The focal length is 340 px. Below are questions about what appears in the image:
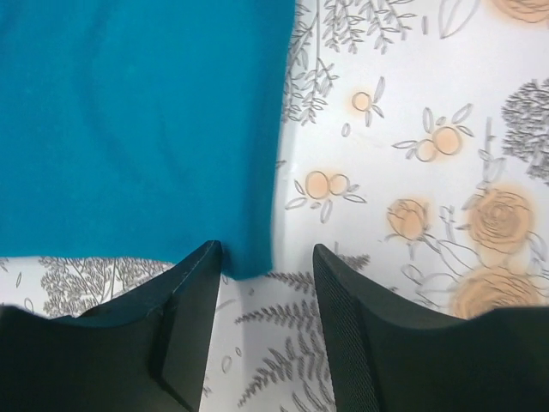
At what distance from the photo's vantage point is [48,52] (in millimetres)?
170

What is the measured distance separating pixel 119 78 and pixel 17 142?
65mm

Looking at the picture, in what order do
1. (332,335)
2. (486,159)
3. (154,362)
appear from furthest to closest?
1. (486,159)
2. (332,335)
3. (154,362)

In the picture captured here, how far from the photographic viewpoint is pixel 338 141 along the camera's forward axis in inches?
6.12

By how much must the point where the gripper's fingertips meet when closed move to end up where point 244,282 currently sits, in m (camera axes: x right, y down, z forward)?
(-0.010, 0.018, 0.015)

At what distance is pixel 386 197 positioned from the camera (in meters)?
0.15

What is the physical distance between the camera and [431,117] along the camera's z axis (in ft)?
0.49

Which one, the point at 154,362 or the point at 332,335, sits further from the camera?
the point at 332,335

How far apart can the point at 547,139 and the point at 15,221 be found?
0.26 meters

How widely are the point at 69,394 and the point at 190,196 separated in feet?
0.41

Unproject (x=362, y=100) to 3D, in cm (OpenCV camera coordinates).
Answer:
(4.3, -4.9, 15.3)

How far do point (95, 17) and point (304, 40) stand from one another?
10.5cm

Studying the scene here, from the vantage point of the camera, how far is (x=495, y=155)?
0.15m

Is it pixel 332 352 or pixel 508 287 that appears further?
pixel 508 287

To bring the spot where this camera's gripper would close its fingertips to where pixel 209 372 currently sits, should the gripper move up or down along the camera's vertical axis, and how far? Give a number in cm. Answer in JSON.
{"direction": "down", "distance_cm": 6.4}

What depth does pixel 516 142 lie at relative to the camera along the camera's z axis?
146 millimetres

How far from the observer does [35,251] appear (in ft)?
0.58

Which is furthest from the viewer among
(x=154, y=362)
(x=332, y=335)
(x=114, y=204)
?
(x=114, y=204)

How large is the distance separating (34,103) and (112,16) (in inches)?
2.37

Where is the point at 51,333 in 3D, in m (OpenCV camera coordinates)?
(-0.026, 0.015, 0.040)

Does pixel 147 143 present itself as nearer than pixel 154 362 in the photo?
No

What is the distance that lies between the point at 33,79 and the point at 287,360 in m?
0.19

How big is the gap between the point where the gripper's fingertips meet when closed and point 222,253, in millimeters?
22

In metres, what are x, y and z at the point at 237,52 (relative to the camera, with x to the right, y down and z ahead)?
(-0.014, -0.074, 0.158)

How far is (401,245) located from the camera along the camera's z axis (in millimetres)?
154

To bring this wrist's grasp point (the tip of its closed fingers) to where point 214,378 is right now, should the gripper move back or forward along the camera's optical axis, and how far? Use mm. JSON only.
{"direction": "forward", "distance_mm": 20}

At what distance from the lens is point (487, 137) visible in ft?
0.48
